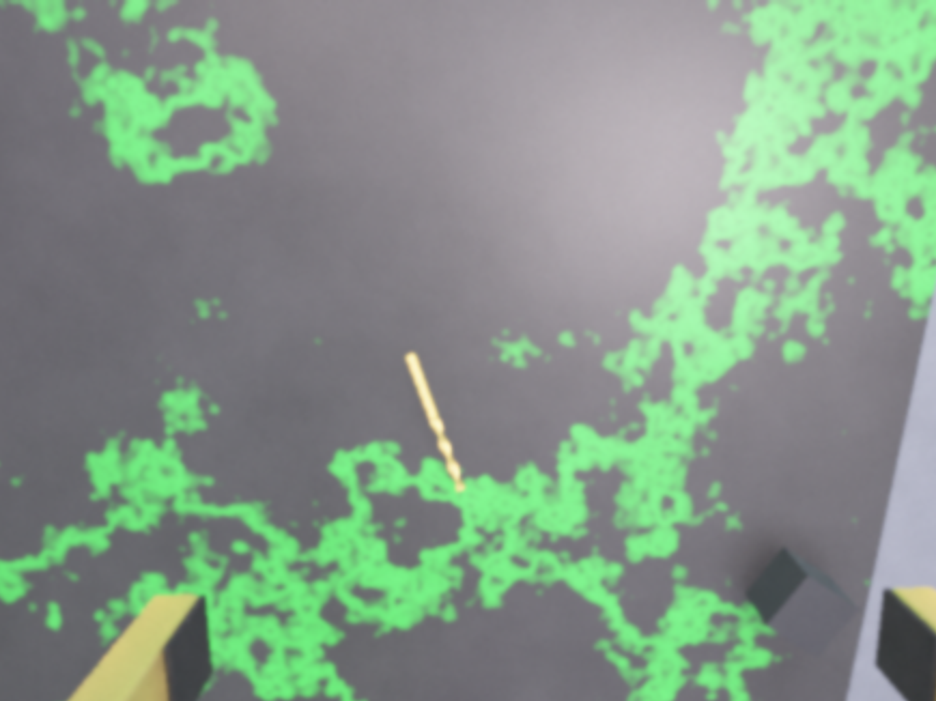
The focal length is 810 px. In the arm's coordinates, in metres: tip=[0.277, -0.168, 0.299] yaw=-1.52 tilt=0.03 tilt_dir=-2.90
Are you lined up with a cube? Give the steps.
Cube: at (801, 603)
Spot straight below the gripper: (496, 321)
Error right in the image ≈ 0.152 m
Error up in the image ≈ -0.139 m
Image right, in the arm's axes = (cos(yaw), sin(yaw)) = (cos(-1.52), sin(-1.52)) = (0.051, -0.999)
Image up, in the arm's axes = (-sin(yaw), cos(yaw)) = (0.999, 0.051)
Move = error right · image right + error up · image up = 0.152 · (0.051, -0.999) + (-0.139) · (0.999, 0.051) = (-0.131, -0.159) m
New position = tip + move = (0.277, -0.168) + (-0.131, -0.159) = (0.146, -0.327) m
Length of the move = √((-0.131)² + (-0.159)²) = 0.206 m
Lined up (within 0.02 m)? 0.206 ≥ 0.02, so no
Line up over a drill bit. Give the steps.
Drill bit: at (433, 416)
Spot straight below the gripper: (496, 321)
Error right in the image ≈ -0.031 m
Error up in the image ≈ -0.046 m
Image right, in the arm's axes = (cos(yaw), sin(yaw)) = (cos(-1.52), sin(-1.52)) = (0.051, -0.999)
Image up, in the arm's axes = (-sin(yaw), cos(yaw)) = (0.999, 0.051)
Move = error right · image right + error up · image up = -0.031 · (0.051, -0.999) + (-0.046) · (0.999, 0.051) = (-0.048, 0.029) m
New position = tip + move = (0.277, -0.168) + (-0.048, 0.029) = (0.229, -0.139) m
Length of the move = √((-0.048)² + 0.029²) = 0.056 m
Already lined up (within 0.02 m)? 0.056 ≥ 0.02, so no
